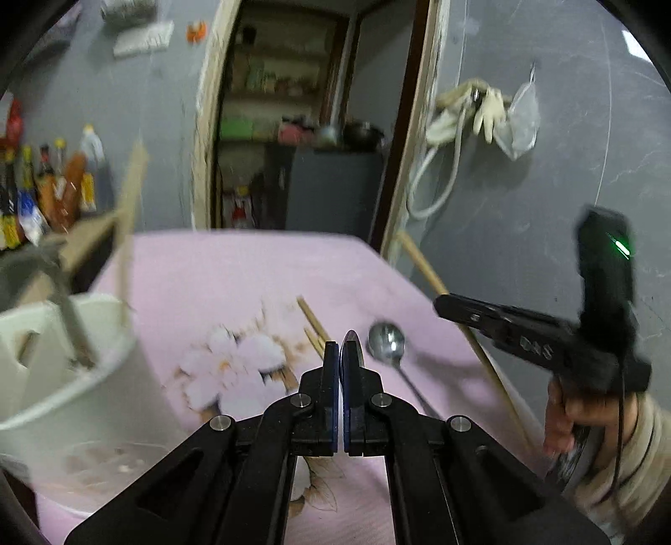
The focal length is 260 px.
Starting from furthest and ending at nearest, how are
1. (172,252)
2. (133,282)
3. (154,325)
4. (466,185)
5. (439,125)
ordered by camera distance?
(466,185) → (439,125) → (172,252) → (133,282) → (154,325)

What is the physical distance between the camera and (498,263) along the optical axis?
69.3cm

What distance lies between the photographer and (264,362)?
0.22m

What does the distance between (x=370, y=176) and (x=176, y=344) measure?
122.6 cm

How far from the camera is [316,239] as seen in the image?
47.2cm

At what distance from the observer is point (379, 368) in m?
0.24

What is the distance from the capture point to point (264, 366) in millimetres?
218

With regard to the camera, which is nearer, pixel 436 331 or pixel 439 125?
pixel 436 331

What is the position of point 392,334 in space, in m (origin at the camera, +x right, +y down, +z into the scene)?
(0.054, 0.050, 0.243)

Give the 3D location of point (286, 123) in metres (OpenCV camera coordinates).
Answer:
(-0.372, -1.179, 1.611)

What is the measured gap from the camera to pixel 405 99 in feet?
2.56

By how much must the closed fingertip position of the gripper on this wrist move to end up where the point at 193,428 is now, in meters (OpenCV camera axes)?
(-0.108, 0.075, 0.019)

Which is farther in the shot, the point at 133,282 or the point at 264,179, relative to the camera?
the point at 264,179

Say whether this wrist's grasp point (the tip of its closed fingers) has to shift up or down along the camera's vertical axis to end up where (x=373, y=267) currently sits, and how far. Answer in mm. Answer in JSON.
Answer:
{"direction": "up", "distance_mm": 60}

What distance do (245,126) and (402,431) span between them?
192.8cm

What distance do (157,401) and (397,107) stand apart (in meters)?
1.41

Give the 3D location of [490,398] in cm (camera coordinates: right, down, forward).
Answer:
(15.4, 11.7, 20.7)

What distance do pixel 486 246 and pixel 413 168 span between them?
378mm

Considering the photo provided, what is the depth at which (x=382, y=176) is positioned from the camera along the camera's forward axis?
1.26m

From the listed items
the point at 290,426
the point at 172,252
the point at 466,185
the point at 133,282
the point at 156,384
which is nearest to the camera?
the point at 290,426

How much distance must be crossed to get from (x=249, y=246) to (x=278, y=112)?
178.9cm

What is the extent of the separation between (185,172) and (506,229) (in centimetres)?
95.0

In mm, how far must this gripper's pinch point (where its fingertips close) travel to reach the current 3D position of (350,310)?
181

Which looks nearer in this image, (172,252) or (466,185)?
(172,252)

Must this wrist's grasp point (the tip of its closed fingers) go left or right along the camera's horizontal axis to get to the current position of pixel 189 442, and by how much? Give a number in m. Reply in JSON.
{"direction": "left", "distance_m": 0.042}

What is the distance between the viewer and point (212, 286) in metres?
0.29

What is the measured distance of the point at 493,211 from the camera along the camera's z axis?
685 millimetres
